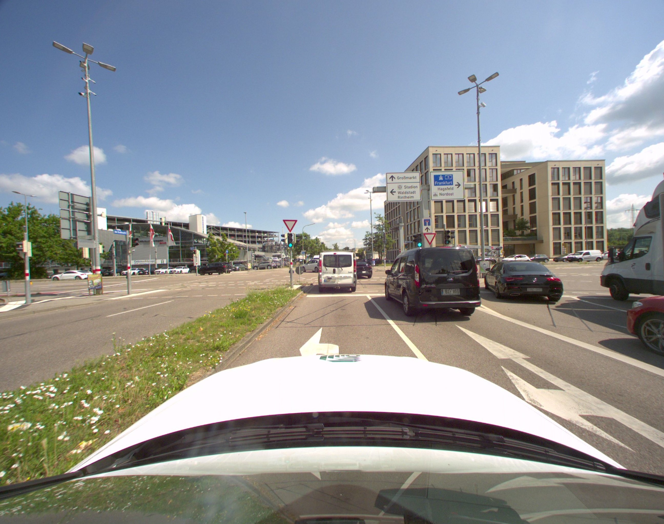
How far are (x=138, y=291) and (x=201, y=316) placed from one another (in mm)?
11966

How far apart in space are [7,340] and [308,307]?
6.88 m

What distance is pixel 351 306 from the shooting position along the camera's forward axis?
8.14 m

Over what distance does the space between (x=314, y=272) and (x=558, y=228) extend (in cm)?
6251

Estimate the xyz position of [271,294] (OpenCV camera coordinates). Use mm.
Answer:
(-2515, 1310, 9661)

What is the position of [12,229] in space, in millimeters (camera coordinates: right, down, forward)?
(-50017, -4730, 38337)

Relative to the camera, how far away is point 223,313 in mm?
6710

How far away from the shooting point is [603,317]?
6.13m

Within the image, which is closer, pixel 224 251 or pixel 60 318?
pixel 60 318

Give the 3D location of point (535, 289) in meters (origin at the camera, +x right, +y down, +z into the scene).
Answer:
(6.39, 0.91, 7.98)

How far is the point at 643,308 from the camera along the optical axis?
4.02m

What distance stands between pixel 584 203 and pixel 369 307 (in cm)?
7842

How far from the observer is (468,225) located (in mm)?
57076

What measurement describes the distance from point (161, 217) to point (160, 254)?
4382cm

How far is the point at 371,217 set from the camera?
153 ft

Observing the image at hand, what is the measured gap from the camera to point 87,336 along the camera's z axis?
537cm

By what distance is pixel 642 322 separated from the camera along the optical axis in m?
4.06

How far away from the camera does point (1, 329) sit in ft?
21.6

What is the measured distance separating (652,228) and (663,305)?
5772 millimetres

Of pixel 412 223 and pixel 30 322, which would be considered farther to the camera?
pixel 412 223

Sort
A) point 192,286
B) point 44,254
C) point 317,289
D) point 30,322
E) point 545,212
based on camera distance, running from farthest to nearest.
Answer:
point 545,212 > point 44,254 > point 192,286 > point 317,289 > point 30,322

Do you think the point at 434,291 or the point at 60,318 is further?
the point at 60,318

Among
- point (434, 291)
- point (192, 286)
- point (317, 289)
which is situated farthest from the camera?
point (192, 286)
